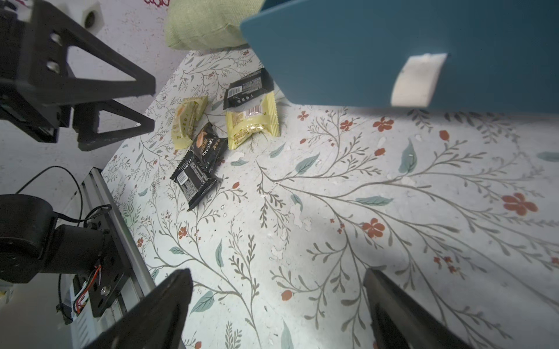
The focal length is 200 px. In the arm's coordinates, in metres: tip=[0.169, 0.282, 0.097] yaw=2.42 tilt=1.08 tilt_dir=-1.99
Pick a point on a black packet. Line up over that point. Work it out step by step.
Black packet: pixel (255, 85)
Where the gripper would land: (329, 288)
Gap right in the image ~ -0.076 m
Gap up in the image ~ 0.259 m
Image right, in the arm's axes = (cos(yaw), sin(yaw)) = (cos(2.42), sin(2.42)) = (-0.751, 0.661)
Image up, in the arm's axes = (-sin(yaw), cos(yaw)) = (-0.661, -0.751)
Move = gap right * image right + gap up * image up = -0.076 * (-0.751, 0.661) + 0.259 * (-0.661, -0.751) = (-0.114, -0.245) m
New position = tip + move = (0.169, 0.282) + (-0.114, -0.245) = (0.055, 0.037) m
Length of the move = sqrt((-0.114)**2 + (-0.245)**2) = 0.270 m
Lined up to begin with (within 0.02 m)? 0.270 >= 0.02, so no
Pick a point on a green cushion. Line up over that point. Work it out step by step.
Green cushion: pixel (202, 23)
Where the gripper would land: (329, 288)
Gap right in the image ~ -0.150 m
Gap up in the image ~ 0.382 m
Image right, in the arm's axes = (cos(yaw), sin(yaw)) = (cos(2.42), sin(2.42)) = (-0.751, 0.661)
Image up, in the arm's axes = (-sin(yaw), cos(yaw)) = (-0.661, -0.751)
Move = gap right * image right + gap up * image up = -0.150 * (-0.751, 0.661) + 0.382 * (-0.661, -0.751) = (-0.140, -0.386) m
New position = tip + move = (0.169, 0.282) + (-0.140, -0.386) = (0.029, -0.104) m
Length of the move = sqrt((-0.140)**2 + (-0.386)**2) = 0.411 m
Lined up to begin with (within 0.02 m)? 0.411 >= 0.02, so no
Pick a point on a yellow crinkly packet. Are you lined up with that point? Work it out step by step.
Yellow crinkly packet: pixel (255, 120)
Where the gripper would land: (329, 288)
Gap right in the image ~ -0.062 m
Gap up in the image ~ 0.173 m
Image right, in the arm's axes = (cos(yaw), sin(yaw)) = (cos(2.42), sin(2.42)) = (-0.751, 0.661)
Image up, in the arm's axes = (-sin(yaw), cos(yaw)) = (-0.661, -0.751)
Move = gap right * image right + gap up * image up = -0.062 * (-0.751, 0.661) + 0.173 * (-0.661, -0.751) = (-0.068, -0.171) m
New position = tip + move = (0.169, 0.282) + (-0.068, -0.171) = (0.101, 0.111) m
Length of the move = sqrt((-0.068)**2 + (-0.171)**2) = 0.184 m
Lined up (within 0.02 m)? 0.184 >= 0.02, so no
